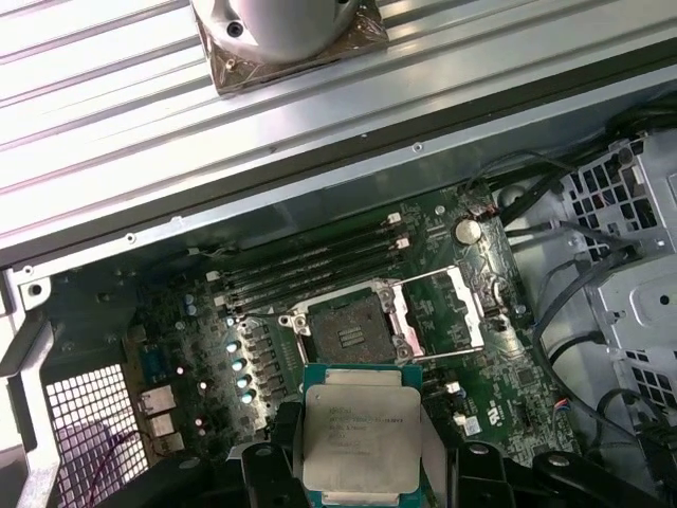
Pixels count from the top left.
the surface at [95, 242] depth estimate:
19.3 centimetres
distance camera to the surface at [583, 491]:
9.6 centimetres
the cpu cover at [471, 307] distance to camera:
28.6 centimetres
range to the surface at [314, 423]:
15.4 centimetres
